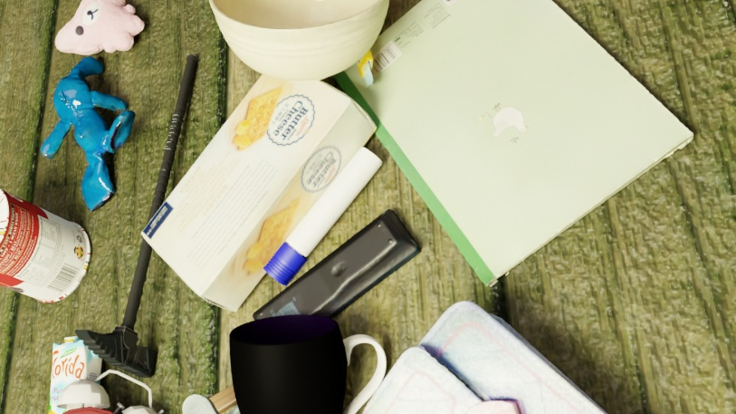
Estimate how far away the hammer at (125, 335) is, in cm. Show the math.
Edge pixels: (191, 53), (147, 378)
Actual size across the line of sight: about 30.9 cm
Size in pixels = sqrt((191 - 147)^2 + (378 - 53)^2) = 328 px
Focal length: about 830 px
Depth = focal length * actual size / size in pixels = 830 * 30.9 / 328 = 78.2 cm
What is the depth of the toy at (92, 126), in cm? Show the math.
Edge pixels: (85, 57), (92, 210)
Actual size across the line of sight: about 16.0 cm
Size in pixels = sqrt((92 - 85)^2 + (210 - 57)^2) = 153 px
Depth = focal length * actual size / size in pixels = 830 * 16.0 / 153 = 86.8 cm
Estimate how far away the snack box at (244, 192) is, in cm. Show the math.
Edge pixels: (331, 85), (181, 279)
Actual size across the line of sight: about 21.6 cm
Size in pixels = sqrt((331 - 181)^2 + (279 - 85)^2) = 245 px
Depth = focal length * actual size / size in pixels = 830 * 21.6 / 245 = 73.2 cm
